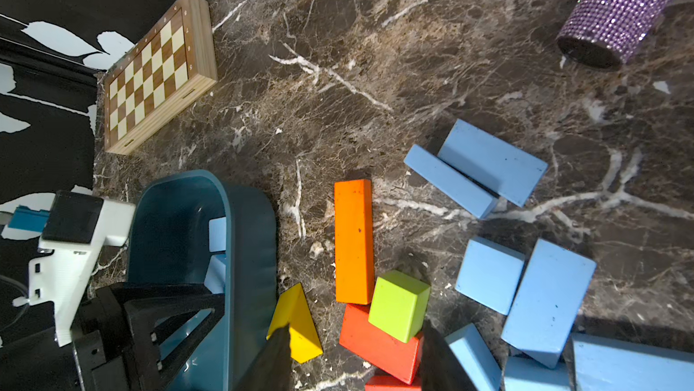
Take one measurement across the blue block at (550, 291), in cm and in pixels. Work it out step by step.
Real size ≈ 6.0 cm
Opposite edges: (526, 353), (568, 250)
Apparent size = √((568 − 526)² + (353 − 250)²) = 111 px
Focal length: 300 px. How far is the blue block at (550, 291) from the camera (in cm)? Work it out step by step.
Distance from the camera = focal length × real size ÷ apparent size = 300 × 6.0 ÷ 111 = 16.2 cm
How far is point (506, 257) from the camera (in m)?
0.169
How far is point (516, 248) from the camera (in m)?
0.193
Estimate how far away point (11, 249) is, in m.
0.479
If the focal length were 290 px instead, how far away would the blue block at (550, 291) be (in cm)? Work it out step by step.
Distance from the camera = focal length × real size ÷ apparent size = 290 × 6.0 ÷ 111 = 15.7 cm
